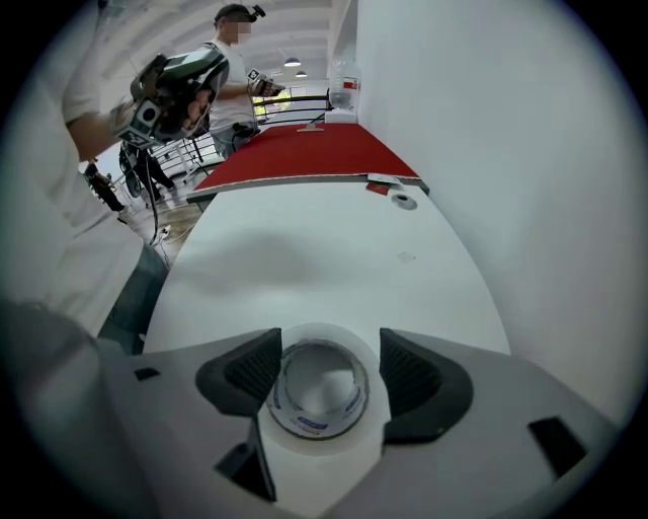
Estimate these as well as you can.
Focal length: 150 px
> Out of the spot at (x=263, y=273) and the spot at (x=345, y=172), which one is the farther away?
The spot at (x=345, y=172)
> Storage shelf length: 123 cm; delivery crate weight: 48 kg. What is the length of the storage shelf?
123 cm
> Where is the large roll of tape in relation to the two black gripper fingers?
The roll of tape is between the two black gripper fingers.
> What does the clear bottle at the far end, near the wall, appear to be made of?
It appears to be made of clear plastic.
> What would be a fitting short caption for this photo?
Gripper jaws around a tape roll
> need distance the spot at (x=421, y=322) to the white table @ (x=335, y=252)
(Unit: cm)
16.9 centimetres
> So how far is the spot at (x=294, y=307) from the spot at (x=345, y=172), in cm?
42.7 centimetres
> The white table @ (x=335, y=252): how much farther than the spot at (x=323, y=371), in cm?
10.0 centimetres
